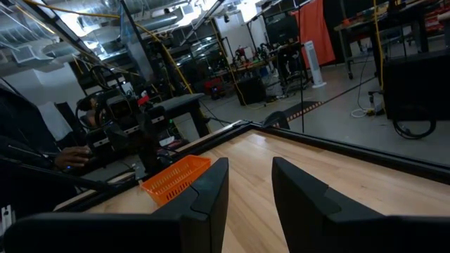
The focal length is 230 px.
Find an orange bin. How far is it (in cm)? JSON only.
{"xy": [166, 180], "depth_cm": 59.9}
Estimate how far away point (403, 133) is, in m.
1.906
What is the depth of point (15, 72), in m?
4.177
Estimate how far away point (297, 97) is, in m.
4.072
